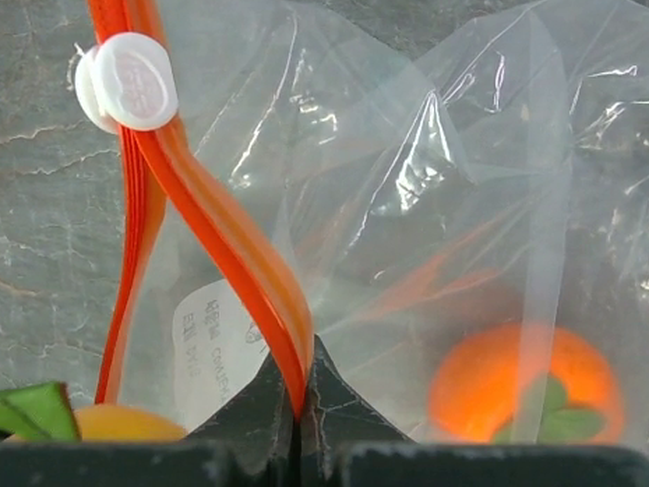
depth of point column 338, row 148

Point column 338, row 148 sits 295 mm from the camera.

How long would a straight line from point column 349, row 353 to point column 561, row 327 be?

Taking depth into account, point column 349, row 353 and point column 561, row 327 are 114 mm apart.

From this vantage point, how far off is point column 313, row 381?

The range from the camera to point column 313, row 381 is 106 mm.

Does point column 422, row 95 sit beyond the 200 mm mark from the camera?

Yes

